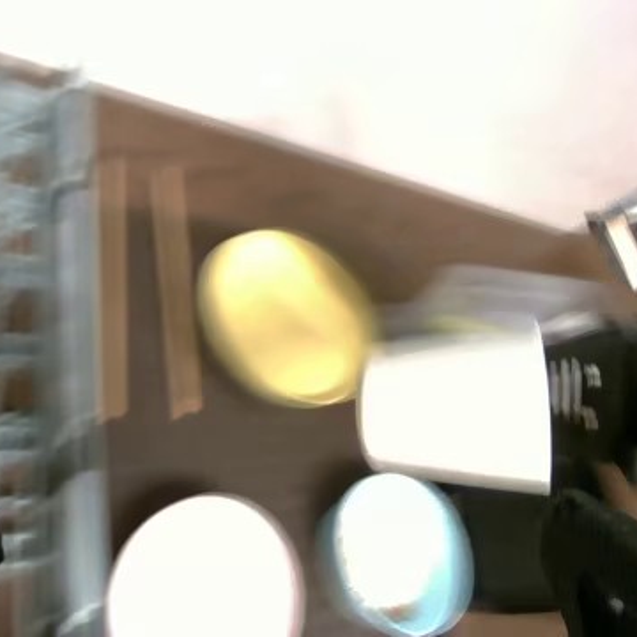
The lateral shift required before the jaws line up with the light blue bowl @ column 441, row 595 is 15 centimeters right.
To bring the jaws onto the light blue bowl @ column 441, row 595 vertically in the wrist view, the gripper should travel 33 centimeters down.
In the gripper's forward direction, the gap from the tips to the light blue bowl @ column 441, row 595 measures 25 centimeters.
